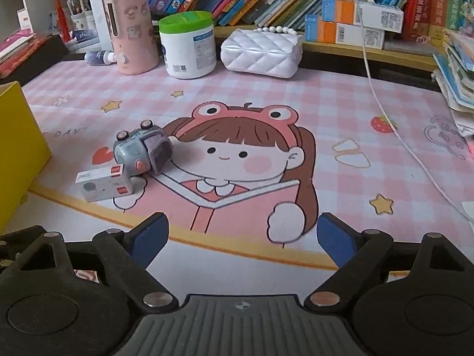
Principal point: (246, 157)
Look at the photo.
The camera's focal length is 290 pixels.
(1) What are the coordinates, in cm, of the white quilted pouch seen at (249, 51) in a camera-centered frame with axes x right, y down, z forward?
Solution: (1.5, -14.9, 41.9)
